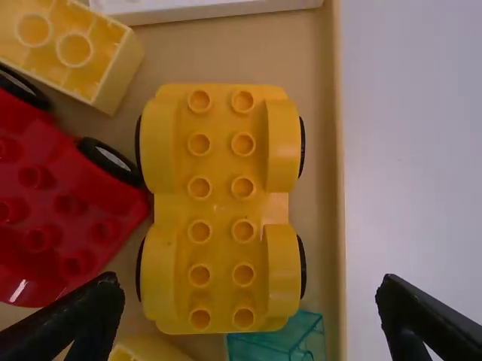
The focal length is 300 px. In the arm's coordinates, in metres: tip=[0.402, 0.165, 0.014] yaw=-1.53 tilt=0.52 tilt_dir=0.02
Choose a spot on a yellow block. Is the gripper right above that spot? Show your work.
Yellow block: at (220, 146)
Where the gripper would land: (248, 279)
Offset right in the picture ~ -0.010 m
Offset up in the picture ~ 0.048 m
Picture right, in the arm's axes = (cos(yaw), sin(yaw)) = (cos(-1.53), sin(-1.53)) = (0.041, -0.999)
Picture up, in the arm's axes = (-sin(yaw), cos(yaw)) = (0.999, 0.041)
Move = offset right * picture right + offset up * picture up = -0.010 * (0.041, -0.999) + 0.048 * (0.999, 0.041) = (0.048, 0.012) m
New position = tip + move = (0.402, 0.165) + (0.048, 0.012) = (0.450, 0.177) m
Length of the move = sqrt(0.048**2 + 0.012**2) = 0.049 m
Lined up (within 0.02 m)? 0.049 >= 0.02, so no
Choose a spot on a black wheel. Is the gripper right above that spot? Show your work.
Black wheel: at (19, 86)
Where the gripper would land: (248, 279)
Offset right in the picture ~ -0.083 m
Offset up in the picture ~ 0.070 m
Picture right, in the arm's axes = (cos(yaw), sin(yaw)) = (cos(-1.53), sin(-1.53)) = (0.041, -0.999)
Picture up, in the arm's axes = (-sin(yaw), cos(yaw)) = (0.999, 0.041)
Move = offset right * picture right + offset up * picture up = -0.083 * (0.041, -0.999) + 0.070 * (0.999, 0.041) = (0.067, 0.086) m
New position = tip + move = (0.402, 0.165) + (0.067, 0.086) = (0.469, 0.251) m
Length of the move = sqrt(0.067**2 + 0.086**2) = 0.109 m
Lined up (within 0.02 m)? 0.109 >= 0.02, so no
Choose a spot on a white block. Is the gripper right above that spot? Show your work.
White block: at (129, 11)
Where the gripper would land: (248, 279)
Offset right in the picture ~ -0.048 m
Offset up in the picture ~ 0.106 m
Picture right, in the arm's axes = (cos(yaw), sin(yaw)) = (cos(-1.53), sin(-1.53)) = (0.041, -0.999)
Picture up, in the arm's axes = (-sin(yaw), cos(yaw)) = (0.999, 0.041)
Move = offset right * picture right + offset up * picture up = -0.048 * (0.041, -0.999) + 0.106 * (0.999, 0.041) = (0.104, 0.052) m
New position = tip + move = (0.402, 0.165) + (0.104, 0.052) = (0.506, 0.217) m
Length of the move = sqrt(0.104**2 + 0.052**2) = 0.116 m
Lined up (within 0.02 m)? 0.116 >= 0.02, so no
